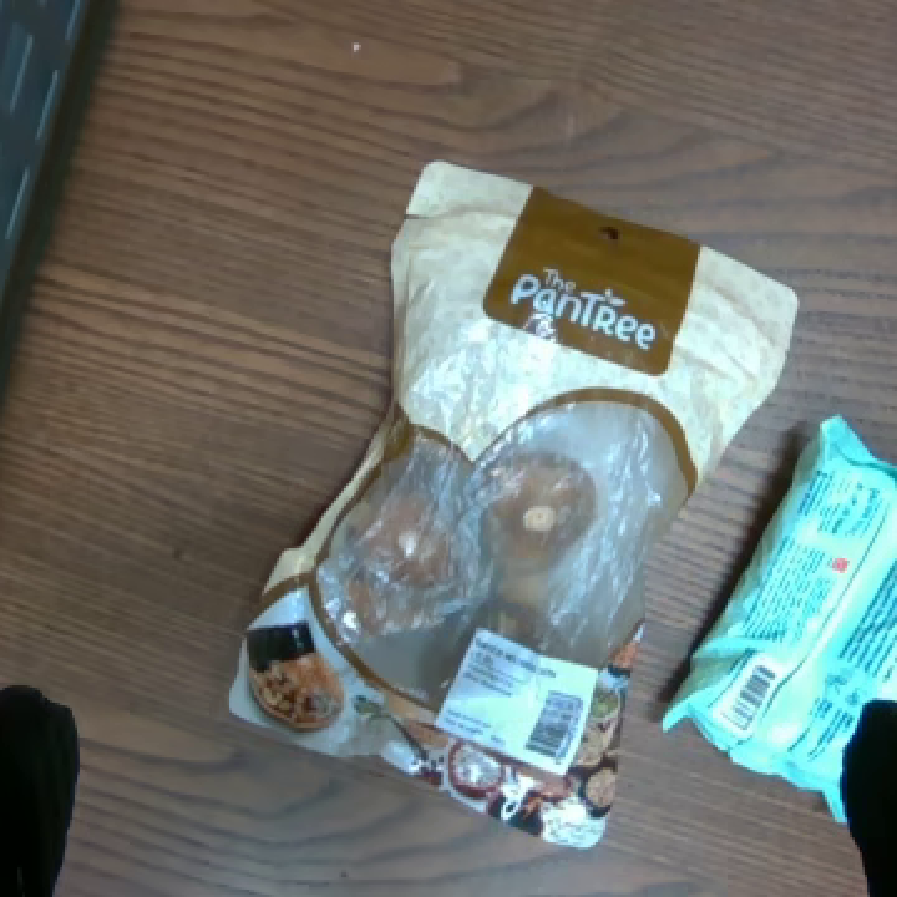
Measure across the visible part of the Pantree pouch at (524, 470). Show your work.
Actual size ~ 21.7 cm
Edge pixels: (408, 772), (620, 221)
Size in the image = sqrt((620 - 408)**2 + (772 - 221)**2) = 590 px
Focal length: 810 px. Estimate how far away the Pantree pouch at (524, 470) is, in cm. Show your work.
Distance = focal length * actual size / size in the image = 810 * 21.7 / 590 = 29.8 cm
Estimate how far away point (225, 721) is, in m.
0.313
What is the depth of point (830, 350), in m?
0.315
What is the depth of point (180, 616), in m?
0.315
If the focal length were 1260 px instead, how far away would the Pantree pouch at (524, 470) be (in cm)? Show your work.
Distance = focal length * actual size / size in the image = 1260 * 21.7 / 590 = 46.3 cm
